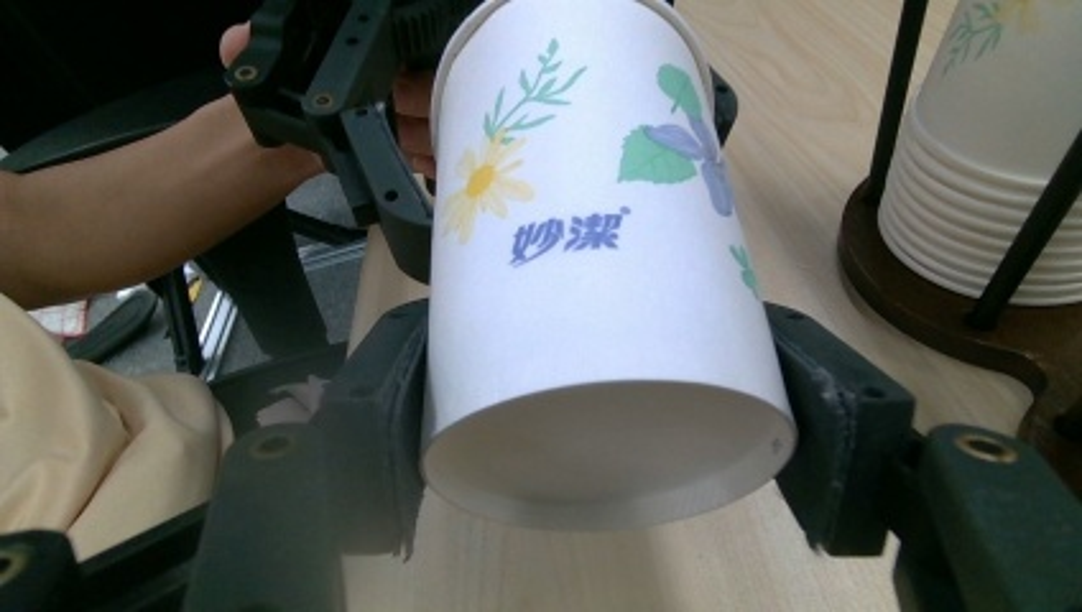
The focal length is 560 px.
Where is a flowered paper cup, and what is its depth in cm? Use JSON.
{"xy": [600, 279], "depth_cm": 6.8}
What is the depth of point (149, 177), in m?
0.292
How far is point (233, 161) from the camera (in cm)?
28.5
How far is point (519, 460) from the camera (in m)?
0.077
